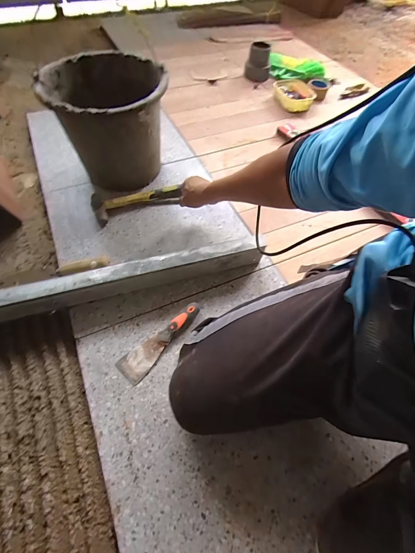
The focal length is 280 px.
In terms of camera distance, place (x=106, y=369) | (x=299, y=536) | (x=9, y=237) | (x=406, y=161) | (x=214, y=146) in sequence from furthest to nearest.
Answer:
(x=214, y=146)
(x=9, y=237)
(x=106, y=369)
(x=299, y=536)
(x=406, y=161)

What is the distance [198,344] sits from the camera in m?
0.47

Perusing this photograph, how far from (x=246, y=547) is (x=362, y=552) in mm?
162

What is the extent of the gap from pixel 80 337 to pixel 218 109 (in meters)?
1.01

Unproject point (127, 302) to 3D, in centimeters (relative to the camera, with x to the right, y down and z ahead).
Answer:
(-18.6, 5.9, 63.7)

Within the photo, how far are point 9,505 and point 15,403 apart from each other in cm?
15.8

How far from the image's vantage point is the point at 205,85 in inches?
48.57

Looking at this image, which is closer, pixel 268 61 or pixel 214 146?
pixel 214 146

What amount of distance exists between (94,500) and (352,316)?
1.636ft

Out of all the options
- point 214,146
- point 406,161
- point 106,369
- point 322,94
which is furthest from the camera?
point 322,94

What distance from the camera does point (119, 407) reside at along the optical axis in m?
0.52

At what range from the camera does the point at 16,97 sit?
122.1cm

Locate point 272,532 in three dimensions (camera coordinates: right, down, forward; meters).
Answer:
(0.102, 0.401, 0.432)

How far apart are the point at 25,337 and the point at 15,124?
0.98 metres

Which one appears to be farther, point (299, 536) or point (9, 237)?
point (9, 237)

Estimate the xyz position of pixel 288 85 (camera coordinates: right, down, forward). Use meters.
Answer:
(0.346, -0.817, 1.180)

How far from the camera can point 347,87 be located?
1.23 m

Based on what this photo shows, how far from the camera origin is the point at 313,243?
74.9 centimetres

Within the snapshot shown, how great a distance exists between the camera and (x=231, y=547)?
0.42 meters

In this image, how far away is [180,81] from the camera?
1.21m

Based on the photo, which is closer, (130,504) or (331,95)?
(130,504)

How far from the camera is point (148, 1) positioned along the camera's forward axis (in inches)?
75.09

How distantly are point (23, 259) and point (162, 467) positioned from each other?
0.63 meters
